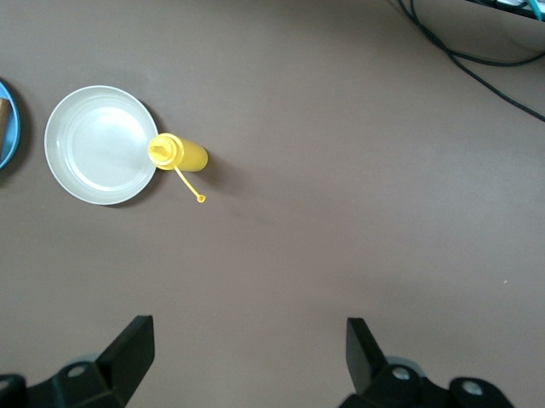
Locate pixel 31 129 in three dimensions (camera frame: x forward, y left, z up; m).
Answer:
(0.577, 0.431, 0.134)

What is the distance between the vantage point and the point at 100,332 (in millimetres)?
606

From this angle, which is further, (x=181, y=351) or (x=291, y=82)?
(x=181, y=351)

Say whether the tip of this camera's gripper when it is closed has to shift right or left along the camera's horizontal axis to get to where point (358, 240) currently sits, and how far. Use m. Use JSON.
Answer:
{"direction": "right", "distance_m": 0.156}

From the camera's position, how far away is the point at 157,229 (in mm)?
583

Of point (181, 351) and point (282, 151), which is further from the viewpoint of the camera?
point (181, 351)

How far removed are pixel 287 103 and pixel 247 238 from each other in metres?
0.24

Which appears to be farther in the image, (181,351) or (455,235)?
(181,351)

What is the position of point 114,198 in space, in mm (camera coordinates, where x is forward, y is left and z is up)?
(563, 274, 12)

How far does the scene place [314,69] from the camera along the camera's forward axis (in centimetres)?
54.6

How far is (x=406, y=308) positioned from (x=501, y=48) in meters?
0.46

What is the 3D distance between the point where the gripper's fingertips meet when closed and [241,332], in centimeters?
46.6

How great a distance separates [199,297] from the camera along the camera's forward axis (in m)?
0.59

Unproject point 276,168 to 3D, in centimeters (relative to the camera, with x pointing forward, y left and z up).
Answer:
(56.4, -0.3, 6.3)

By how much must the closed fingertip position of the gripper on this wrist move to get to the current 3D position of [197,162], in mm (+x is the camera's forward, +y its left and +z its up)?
(355, 111, 127)

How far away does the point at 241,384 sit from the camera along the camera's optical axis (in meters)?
0.60

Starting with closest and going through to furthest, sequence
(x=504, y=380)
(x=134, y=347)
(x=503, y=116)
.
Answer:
(x=134, y=347)
(x=503, y=116)
(x=504, y=380)

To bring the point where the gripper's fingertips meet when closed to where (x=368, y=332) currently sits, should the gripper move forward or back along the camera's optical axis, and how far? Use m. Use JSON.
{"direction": "back", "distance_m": 0.031}

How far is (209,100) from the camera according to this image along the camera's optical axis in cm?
55.9

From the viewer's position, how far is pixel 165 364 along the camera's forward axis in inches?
23.89

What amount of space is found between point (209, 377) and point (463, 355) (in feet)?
1.51

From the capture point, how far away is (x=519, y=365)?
0.58 m

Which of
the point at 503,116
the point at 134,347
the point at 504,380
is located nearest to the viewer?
the point at 134,347

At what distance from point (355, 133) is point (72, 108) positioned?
48.1 centimetres

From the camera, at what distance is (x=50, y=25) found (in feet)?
1.83

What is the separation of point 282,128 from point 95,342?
0.52 m

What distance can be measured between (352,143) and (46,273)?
0.60 meters
